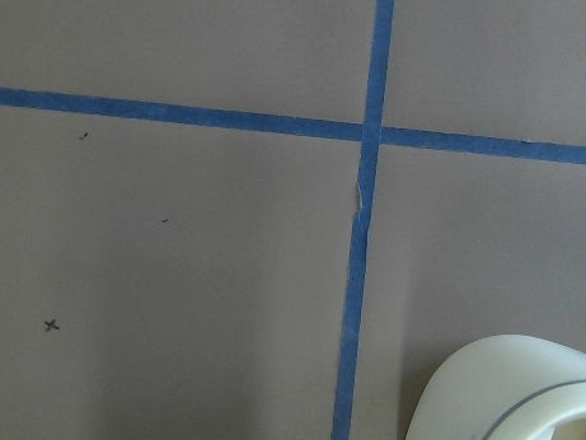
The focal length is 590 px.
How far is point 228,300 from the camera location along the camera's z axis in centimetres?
33.3

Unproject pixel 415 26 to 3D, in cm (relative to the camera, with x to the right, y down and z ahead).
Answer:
(6.9, -10.9, 32.7)

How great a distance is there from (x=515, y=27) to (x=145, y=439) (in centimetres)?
31.1

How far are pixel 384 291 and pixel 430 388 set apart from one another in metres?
0.057

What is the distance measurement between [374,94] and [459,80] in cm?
4.9

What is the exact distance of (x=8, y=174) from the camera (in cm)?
34.0

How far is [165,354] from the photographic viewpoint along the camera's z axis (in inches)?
13.21

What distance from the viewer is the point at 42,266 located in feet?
1.113

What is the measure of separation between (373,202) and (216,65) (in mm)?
117

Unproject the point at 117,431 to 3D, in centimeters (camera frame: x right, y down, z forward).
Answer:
(-9.7, 11.8, 33.7)

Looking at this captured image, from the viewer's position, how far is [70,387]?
1.111ft

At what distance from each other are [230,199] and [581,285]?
0.204 metres

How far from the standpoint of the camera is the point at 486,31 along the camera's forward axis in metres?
0.324

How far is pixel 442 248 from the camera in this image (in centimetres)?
32.6

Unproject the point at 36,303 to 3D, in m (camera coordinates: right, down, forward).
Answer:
(-0.142, 0.046, 0.340)

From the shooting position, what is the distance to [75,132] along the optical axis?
0.338m

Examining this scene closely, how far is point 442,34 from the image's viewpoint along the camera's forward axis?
32.6 cm
